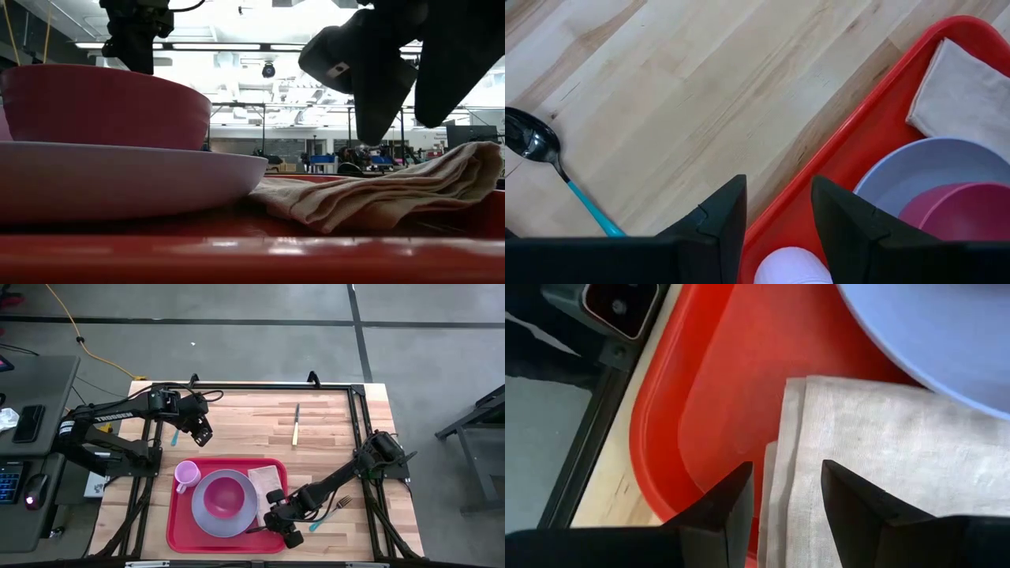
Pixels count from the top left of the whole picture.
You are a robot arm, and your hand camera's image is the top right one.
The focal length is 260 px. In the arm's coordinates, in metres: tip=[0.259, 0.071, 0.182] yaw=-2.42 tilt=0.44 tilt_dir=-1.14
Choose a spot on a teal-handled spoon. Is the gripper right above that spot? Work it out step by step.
Teal-handled spoon: pixel (536, 144)
Where the gripper would land: (747, 171)
Gap right in the picture ≈ -0.214 m
Gap up in the picture ≈ 0.030 m
Picture right, in the arm's axes = (cos(yaw), sin(yaw)) = (cos(-2.42), sin(-2.42)) = (-0.751, -0.661)
Picture up, in the arm's axes = (-sin(yaw), cos(yaw)) = (0.661, -0.751)
Move = gap right × picture right + gap up × picture up = -0.214 × (-0.751, -0.661) + 0.030 × (0.661, -0.751) = (0.181, 0.119) m
New position = tip + move = (0.259, 0.071) + (0.181, 0.119) = (0.440, 0.190) m
Length of the move = √(0.181² + 0.119²) = 0.217 m
Lined up (within 0.02 m)? 0.217 ≥ 0.02, so no
